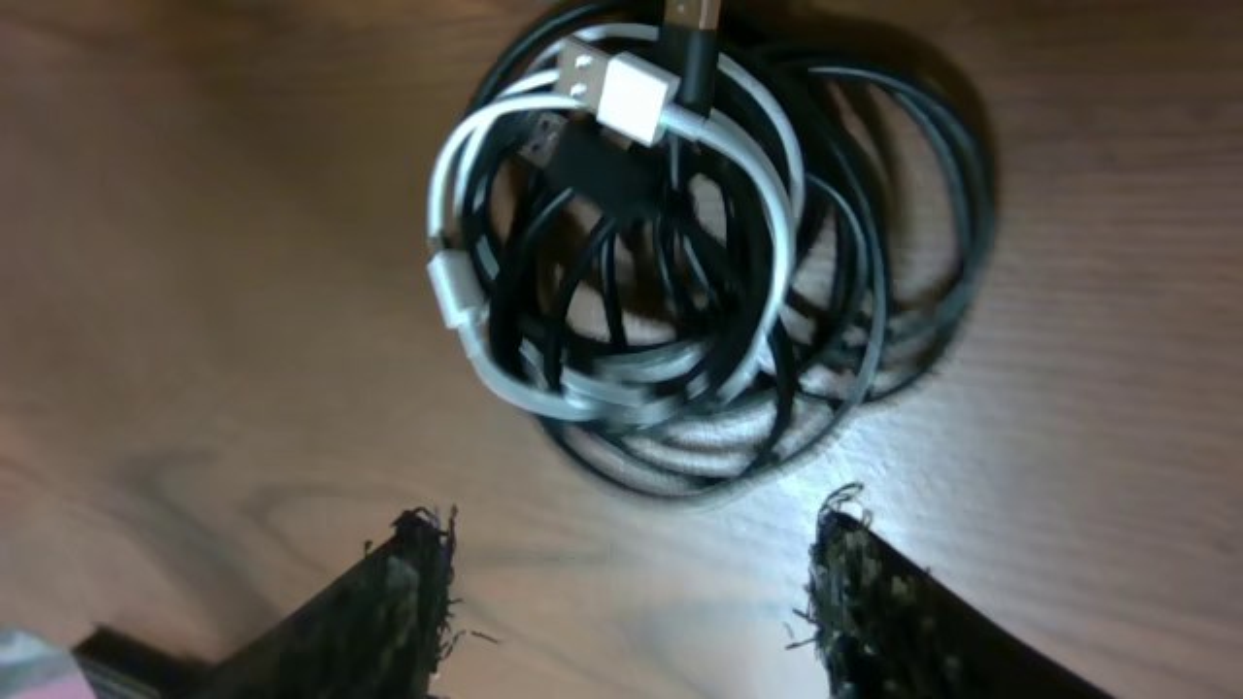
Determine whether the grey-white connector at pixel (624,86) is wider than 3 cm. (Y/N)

N

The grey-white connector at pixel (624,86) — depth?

around 4.9 in

